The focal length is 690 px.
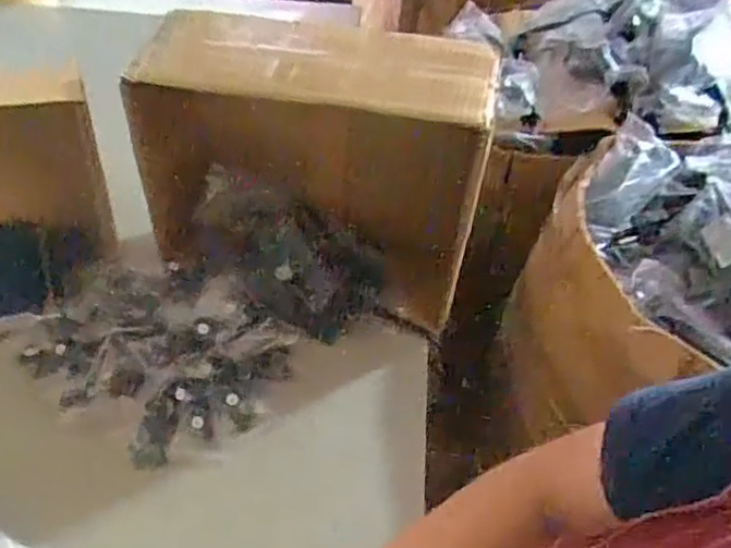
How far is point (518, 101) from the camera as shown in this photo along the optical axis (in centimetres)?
89.7

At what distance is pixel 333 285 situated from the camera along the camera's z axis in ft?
2.30

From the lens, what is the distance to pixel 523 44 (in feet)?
3.39

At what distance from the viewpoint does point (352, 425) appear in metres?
0.62

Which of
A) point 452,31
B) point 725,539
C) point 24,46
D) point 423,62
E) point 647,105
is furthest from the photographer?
point 24,46

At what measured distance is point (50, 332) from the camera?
65.3 centimetres

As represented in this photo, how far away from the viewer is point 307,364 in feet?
2.24

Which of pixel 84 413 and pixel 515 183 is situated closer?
pixel 84 413

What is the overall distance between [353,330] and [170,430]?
21.5 cm

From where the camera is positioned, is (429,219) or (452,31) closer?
(429,219)

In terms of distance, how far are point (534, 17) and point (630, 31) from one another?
0.484 ft

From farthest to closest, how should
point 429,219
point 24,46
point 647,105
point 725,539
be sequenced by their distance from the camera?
point 24,46 → point 647,105 → point 429,219 → point 725,539

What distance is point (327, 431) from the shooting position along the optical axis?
2.021 ft

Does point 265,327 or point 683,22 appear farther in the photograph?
point 683,22

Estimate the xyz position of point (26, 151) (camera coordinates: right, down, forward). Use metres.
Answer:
(-0.325, -0.117, 0.638)

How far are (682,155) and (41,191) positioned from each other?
686 mm

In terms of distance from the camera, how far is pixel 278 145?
62.5 cm

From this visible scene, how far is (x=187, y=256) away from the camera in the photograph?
716 mm

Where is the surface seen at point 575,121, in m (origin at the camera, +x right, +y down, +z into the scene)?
(0.252, -0.183, 0.902)

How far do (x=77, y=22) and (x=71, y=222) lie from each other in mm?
885

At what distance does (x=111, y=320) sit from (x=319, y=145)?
0.27 m

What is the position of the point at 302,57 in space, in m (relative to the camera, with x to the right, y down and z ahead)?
(-0.057, -0.182, 0.601)

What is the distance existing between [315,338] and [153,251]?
0.20 meters
